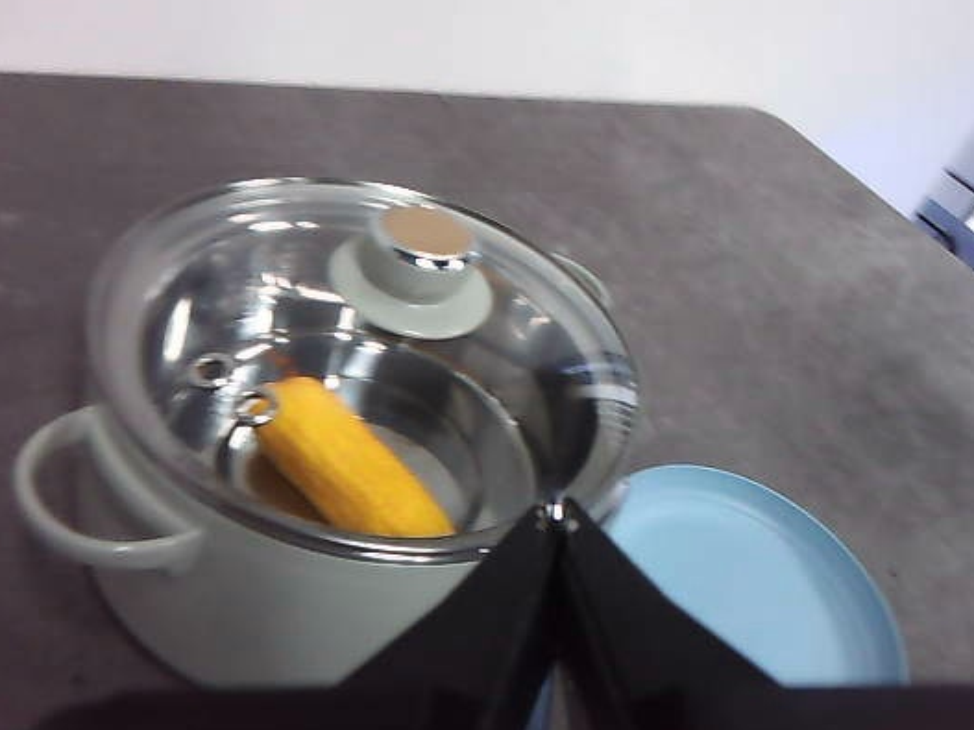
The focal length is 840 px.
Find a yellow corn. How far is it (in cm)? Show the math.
Pixel: (350, 462)
Endpoints: (312, 505), (378, 438)
Size in the image = sqrt((378 - 312)^2 + (505 - 438)^2) = 94 px
True size ≈ 4.1 cm
Depth = focal length * true size / size in the image = 840 * 4.1 / 94 = 36.6 cm
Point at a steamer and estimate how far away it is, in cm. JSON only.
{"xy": [302, 596], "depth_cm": 29.6}
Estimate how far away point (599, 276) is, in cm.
72.5
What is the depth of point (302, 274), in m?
0.425
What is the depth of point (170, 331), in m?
0.361
